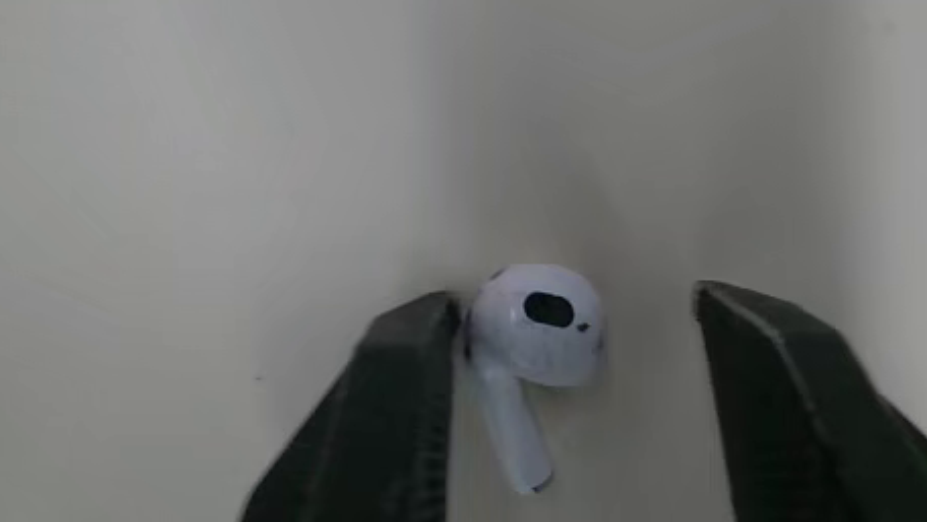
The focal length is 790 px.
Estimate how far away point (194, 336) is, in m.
0.101
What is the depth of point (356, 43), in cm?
9.5
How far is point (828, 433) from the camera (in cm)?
6.4
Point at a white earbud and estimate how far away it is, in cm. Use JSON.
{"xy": [535, 323], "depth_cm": 9.7}
